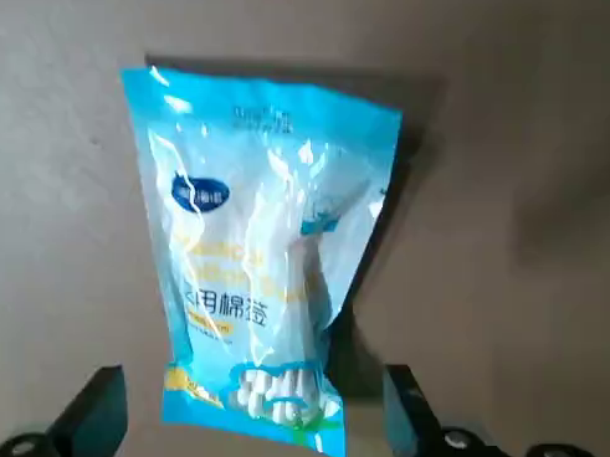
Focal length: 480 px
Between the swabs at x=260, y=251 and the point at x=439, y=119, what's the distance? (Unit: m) about 0.078m
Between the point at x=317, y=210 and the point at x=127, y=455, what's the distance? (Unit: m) about 0.218m
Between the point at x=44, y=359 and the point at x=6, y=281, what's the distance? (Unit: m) about 0.053m
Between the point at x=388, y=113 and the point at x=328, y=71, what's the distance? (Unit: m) about 0.024m
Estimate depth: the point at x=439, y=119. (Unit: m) about 0.155m
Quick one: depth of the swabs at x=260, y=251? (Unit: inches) about 7.1in
